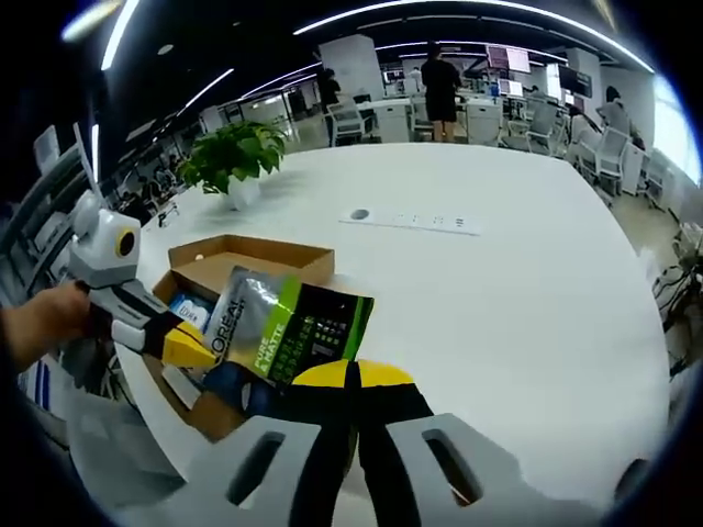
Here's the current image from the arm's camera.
(1) The spot at pixel column 231, row 94 and the potted plant at pixel column 232, row 159: which one is nearer to the camera?
[a] the potted plant at pixel column 232, row 159
[b] the spot at pixel column 231, row 94
Solution: a
(2) Which is the more distant of the bare white table at pixel column 495, row 295 and the spot at pixel column 244, row 239?
[a] the bare white table at pixel column 495, row 295
[b] the spot at pixel column 244, row 239
Solution: b
(3) Which is the far one, the box at pixel column 236, row 258 or the pouch at pixel column 287, row 323?
[a] the box
[b] the pouch
Solution: a
(4) Taking the spot at pixel column 543, row 260 as the closer one, how much farther is the spot at pixel column 286, row 96?
[a] 281.6 cm
[b] 437.6 cm
Solution: b
(5) From the potted plant at pixel column 232, row 159, how far is the box at pixel column 236, row 258?
[a] 65.3 cm
[b] 34.2 cm
Solution: b
(6) Can you tell how far the spot at pixel column 294, row 240 is from the camera?
[a] 48.3 cm
[b] 24.0 cm
Solution: a
(7) The spot at pixel column 201, row 237 — depth?
[a] 89.5 cm
[b] 63.7 cm
[c] 45.3 cm
Solution: b
